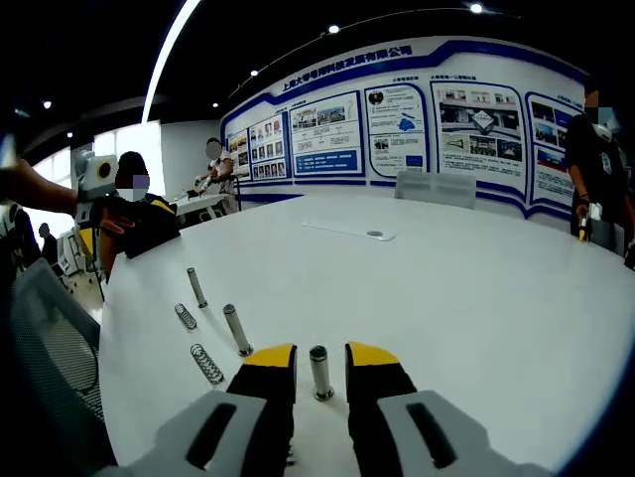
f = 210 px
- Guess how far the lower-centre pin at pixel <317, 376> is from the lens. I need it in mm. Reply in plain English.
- The camera is separated from the lower-centre pin at pixel <317, 376> by 124 mm.
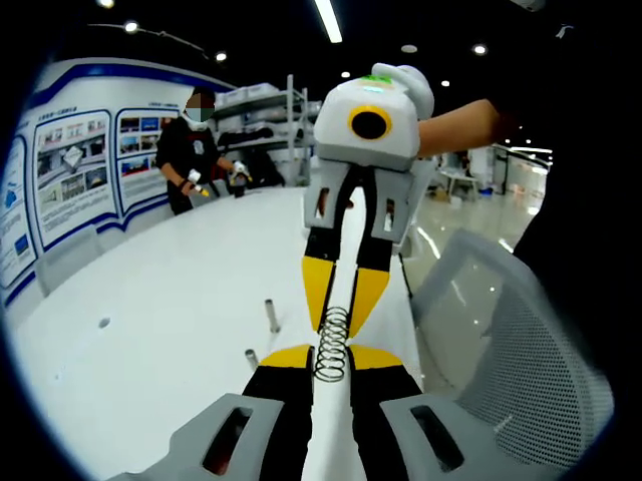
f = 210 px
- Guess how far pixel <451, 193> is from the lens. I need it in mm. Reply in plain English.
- The camera is separated from pixel <451, 193> by 4475 mm.
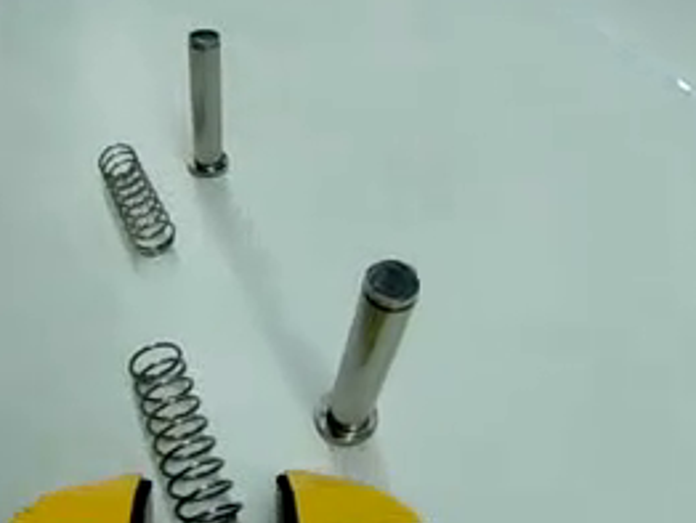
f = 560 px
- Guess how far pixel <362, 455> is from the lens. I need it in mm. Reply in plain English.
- The camera is separated from pixel <362, 455> by 143 mm.
